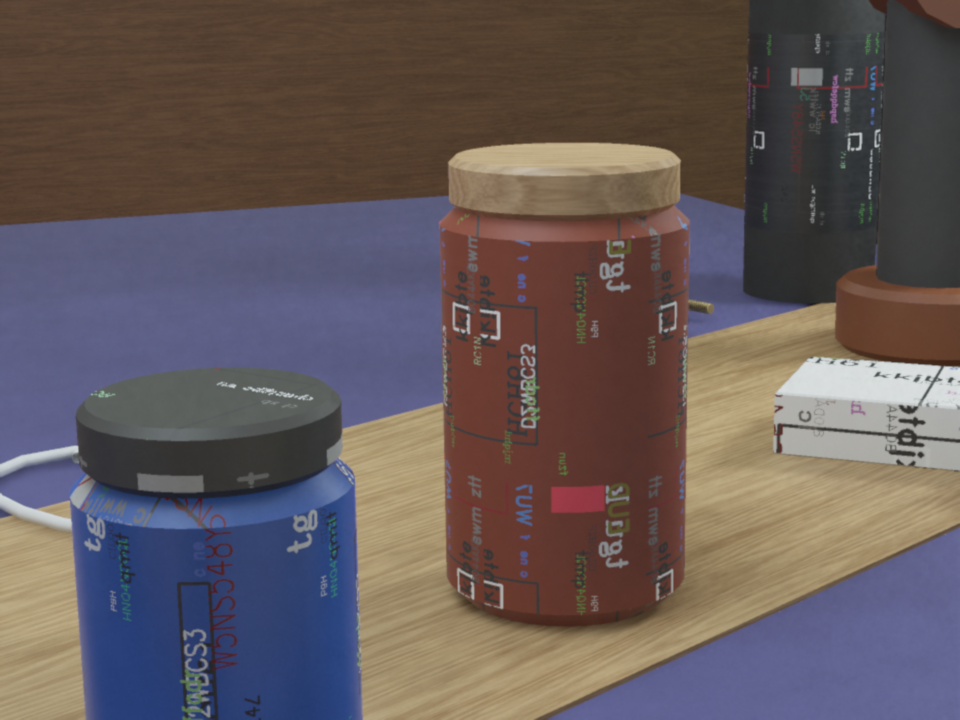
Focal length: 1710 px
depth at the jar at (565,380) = 48.4 centimeters
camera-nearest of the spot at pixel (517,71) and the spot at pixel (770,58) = The spot at pixel (770,58)
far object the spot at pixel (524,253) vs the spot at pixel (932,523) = The spot at pixel (932,523)
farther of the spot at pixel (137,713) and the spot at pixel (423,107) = The spot at pixel (423,107)
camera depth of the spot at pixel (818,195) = 95.4 centimeters
